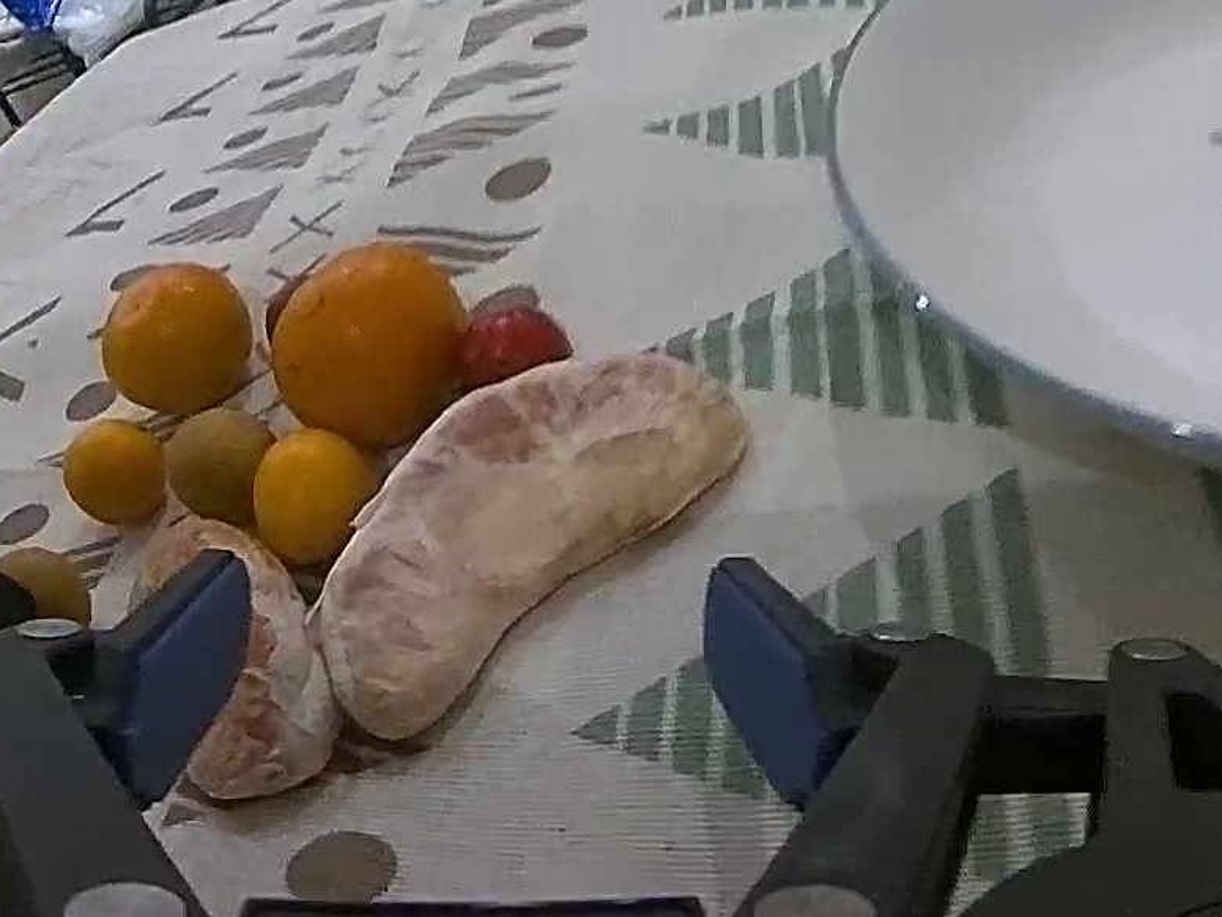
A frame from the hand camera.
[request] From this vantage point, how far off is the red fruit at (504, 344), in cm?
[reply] 24
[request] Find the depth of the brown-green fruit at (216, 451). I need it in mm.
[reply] 249
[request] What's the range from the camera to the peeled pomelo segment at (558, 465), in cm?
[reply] 21
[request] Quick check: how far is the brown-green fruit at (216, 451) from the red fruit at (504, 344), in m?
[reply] 0.07
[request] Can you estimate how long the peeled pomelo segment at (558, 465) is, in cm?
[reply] 9
